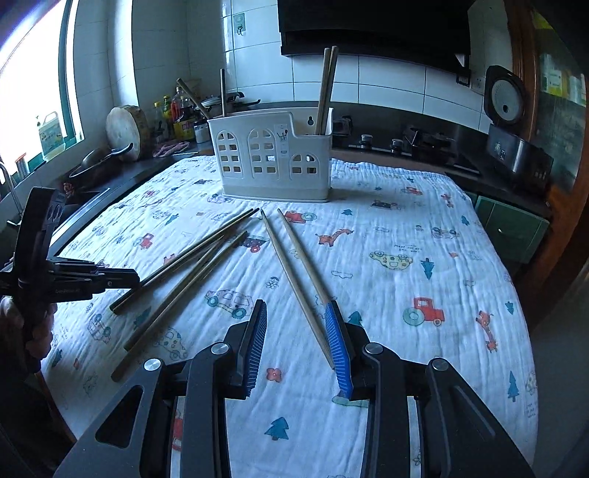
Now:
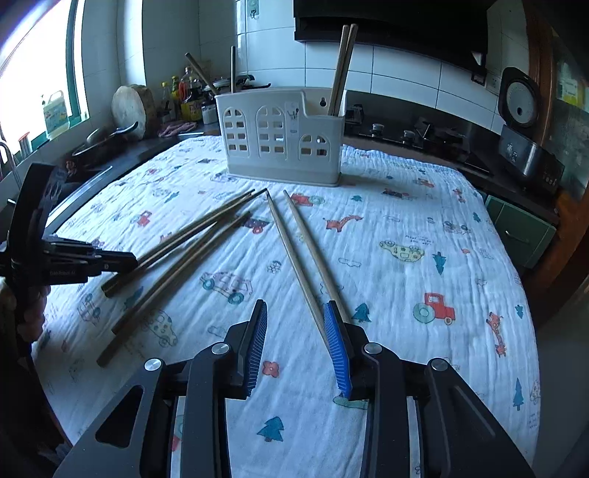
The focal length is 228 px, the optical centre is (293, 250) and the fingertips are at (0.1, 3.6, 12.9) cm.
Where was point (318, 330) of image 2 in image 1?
[315, 338]
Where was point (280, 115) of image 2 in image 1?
[270, 137]
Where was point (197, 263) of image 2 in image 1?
[201, 281]
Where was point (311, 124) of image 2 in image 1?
[300, 144]
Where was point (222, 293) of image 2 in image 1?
[226, 309]
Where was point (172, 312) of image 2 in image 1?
[181, 328]
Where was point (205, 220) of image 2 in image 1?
[205, 240]
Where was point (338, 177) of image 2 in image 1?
[328, 192]
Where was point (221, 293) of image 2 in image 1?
[225, 309]
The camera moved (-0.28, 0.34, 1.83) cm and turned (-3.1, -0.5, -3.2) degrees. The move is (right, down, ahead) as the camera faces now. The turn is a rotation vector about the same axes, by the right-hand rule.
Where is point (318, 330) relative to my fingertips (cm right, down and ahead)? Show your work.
Same point in image 1: (315, 338)
Lens distortion: small
Corrected for the turn = (315, 338) rotated by (3.1, 0.5, 3.2) degrees = (312, 325)
Shift in x = 312 - 318 = -6 px, too small to triangulate
Depth ≈ 16.3 cm
Right of the camera ≈ 1.9 cm
Down from the camera ≈ 6.1 cm
From the fingertips = (right, down, depth) - fingertips = (1.9, 6.1, 16.3) - (0.1, 3.6, 12.9) = (1.8, 2.5, 3.4) cm
Is that point where the fingertips would close? no
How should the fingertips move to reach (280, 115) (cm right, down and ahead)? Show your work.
Same point in image 1: (270, 137)
Lens distortion: too large to triangulate
Depth ≈ 26.7 cm
Right of the camera ≈ -1.8 cm
Down from the camera ≈ -18.2 cm
From the fingertips = (right, down, depth) - fingertips = (-1.8, -18.2, 26.7) - (0.1, 3.6, 12.9) = (-1.9, -21.8, 13.8) cm
Is that point where the fingertips would close? no
